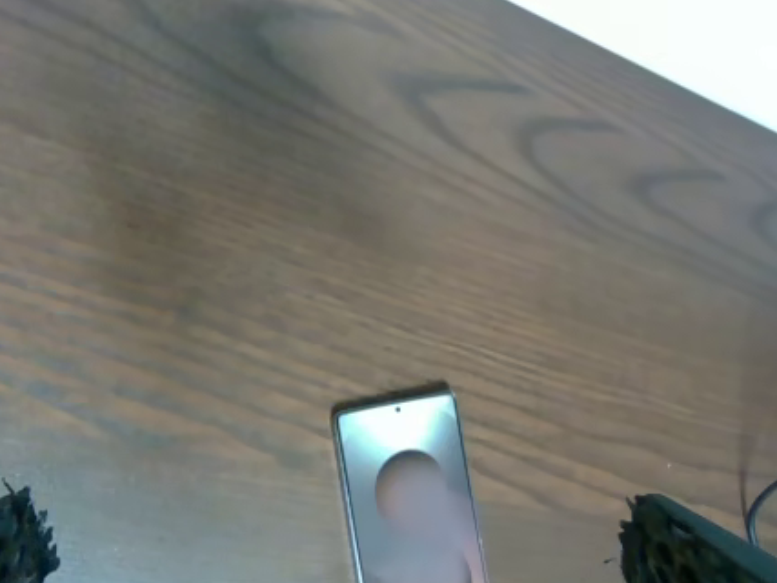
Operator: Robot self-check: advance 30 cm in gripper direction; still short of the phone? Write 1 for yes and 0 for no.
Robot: 0
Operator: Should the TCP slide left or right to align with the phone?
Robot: right
